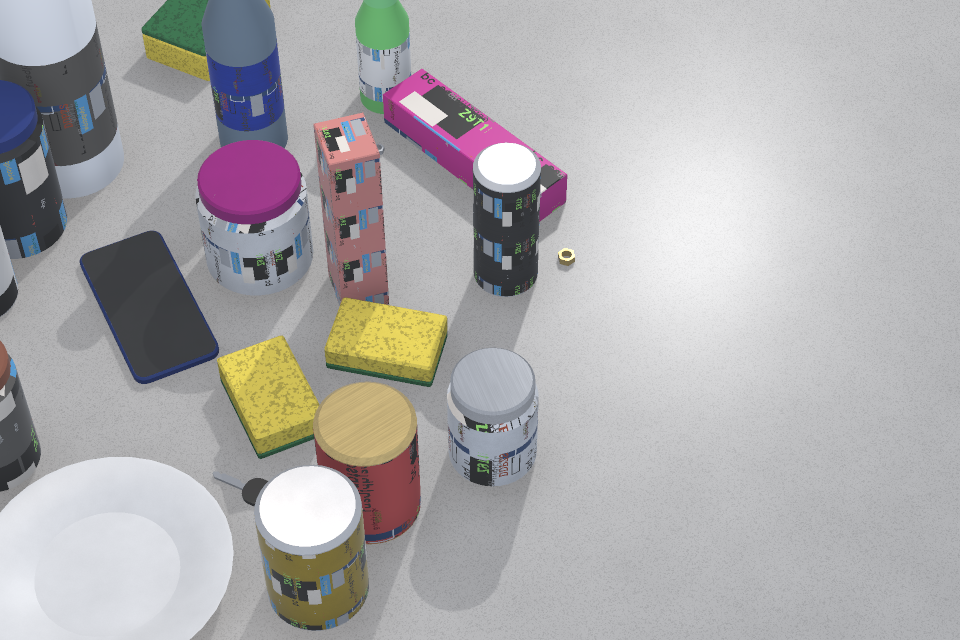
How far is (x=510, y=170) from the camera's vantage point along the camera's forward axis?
4.837ft

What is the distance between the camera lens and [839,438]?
1477 millimetres

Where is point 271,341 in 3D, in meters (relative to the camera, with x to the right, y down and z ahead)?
(-0.164, 0.017, 1.503)

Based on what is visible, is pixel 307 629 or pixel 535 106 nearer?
pixel 307 629

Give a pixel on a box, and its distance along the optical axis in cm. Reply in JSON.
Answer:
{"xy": [458, 133], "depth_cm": 163.6}

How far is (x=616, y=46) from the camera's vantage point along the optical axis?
175.7 cm

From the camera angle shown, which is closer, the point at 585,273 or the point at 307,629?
the point at 307,629

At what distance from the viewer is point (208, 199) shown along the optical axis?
1.500 meters

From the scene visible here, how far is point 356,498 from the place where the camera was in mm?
1313

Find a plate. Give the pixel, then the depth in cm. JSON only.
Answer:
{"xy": [112, 554], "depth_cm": 140.9}

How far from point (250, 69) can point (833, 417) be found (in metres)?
0.553

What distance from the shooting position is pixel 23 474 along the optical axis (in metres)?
1.442

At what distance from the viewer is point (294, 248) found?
154.1 centimetres

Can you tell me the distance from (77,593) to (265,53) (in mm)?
475

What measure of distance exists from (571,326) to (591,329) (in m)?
0.016

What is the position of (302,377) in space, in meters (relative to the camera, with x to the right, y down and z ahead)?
(-0.138, 0.045, 1.480)

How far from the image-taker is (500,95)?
1717 mm

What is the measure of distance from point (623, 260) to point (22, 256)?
1.642ft

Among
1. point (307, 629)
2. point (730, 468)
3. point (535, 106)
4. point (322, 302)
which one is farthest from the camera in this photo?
point (535, 106)
